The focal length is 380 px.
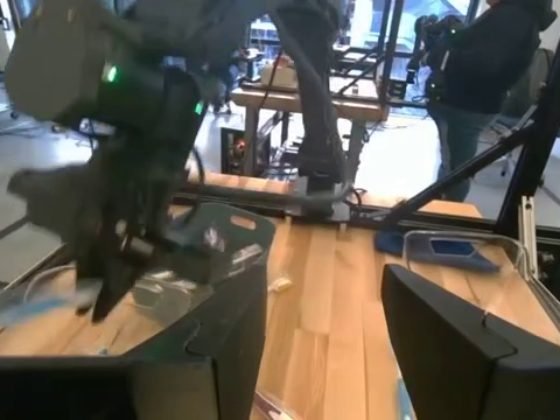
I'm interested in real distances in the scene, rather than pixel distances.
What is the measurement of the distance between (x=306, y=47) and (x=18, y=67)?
36.0 cm

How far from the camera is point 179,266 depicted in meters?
0.28

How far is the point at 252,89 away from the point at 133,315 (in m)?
1.79

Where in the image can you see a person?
(494, 70)

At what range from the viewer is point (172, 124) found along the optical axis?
278 mm

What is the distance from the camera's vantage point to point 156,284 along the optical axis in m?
0.45

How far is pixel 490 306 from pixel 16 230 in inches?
100.77

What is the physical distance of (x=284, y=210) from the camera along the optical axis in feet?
2.51

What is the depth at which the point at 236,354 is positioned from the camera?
2.65 inches

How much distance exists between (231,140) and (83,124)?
2546 millimetres

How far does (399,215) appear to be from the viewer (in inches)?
28.83

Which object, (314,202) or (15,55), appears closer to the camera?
(15,55)

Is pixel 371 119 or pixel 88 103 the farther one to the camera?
pixel 371 119

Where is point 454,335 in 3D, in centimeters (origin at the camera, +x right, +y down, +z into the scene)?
(3.1, 2.3, 6.6)

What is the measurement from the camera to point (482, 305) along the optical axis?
21.78 inches

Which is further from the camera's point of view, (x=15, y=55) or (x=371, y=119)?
(x=371, y=119)

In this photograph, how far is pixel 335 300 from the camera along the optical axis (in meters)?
0.55

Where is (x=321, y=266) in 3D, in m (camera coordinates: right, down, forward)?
(0.069, 0.094, 0.622)
